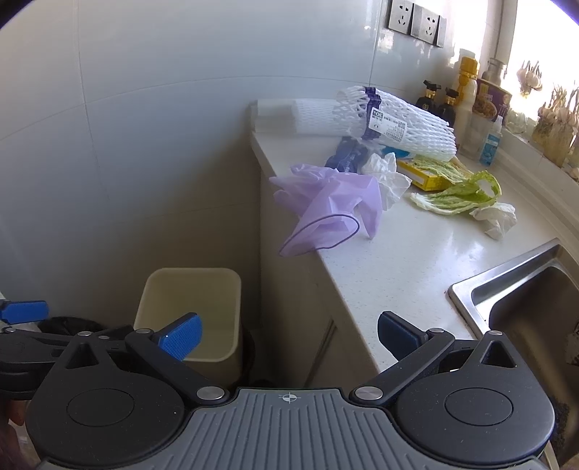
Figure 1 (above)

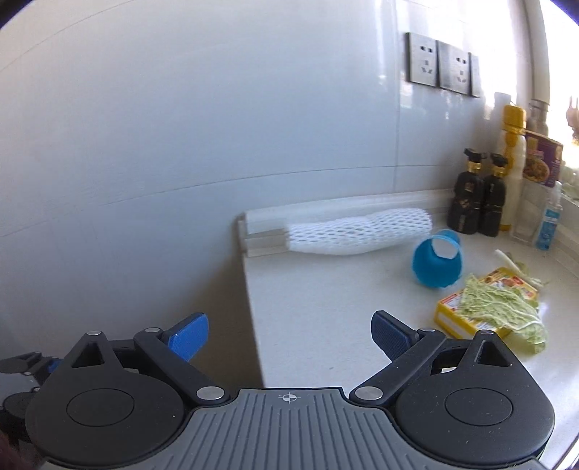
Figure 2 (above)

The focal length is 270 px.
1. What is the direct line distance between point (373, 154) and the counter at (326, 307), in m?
0.24 m
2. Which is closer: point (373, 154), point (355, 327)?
point (355, 327)
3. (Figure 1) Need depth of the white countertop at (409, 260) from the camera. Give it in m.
0.26 m
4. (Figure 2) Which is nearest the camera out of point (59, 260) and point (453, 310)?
point (453, 310)
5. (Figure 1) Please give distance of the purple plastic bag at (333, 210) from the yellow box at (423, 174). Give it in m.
0.21 m
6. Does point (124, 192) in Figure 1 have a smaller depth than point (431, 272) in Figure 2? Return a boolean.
false
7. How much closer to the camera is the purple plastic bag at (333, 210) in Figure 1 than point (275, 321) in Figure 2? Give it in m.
0.06 m
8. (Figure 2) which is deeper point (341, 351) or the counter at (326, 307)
the counter at (326, 307)
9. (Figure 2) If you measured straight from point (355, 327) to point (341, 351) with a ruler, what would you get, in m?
0.03 m
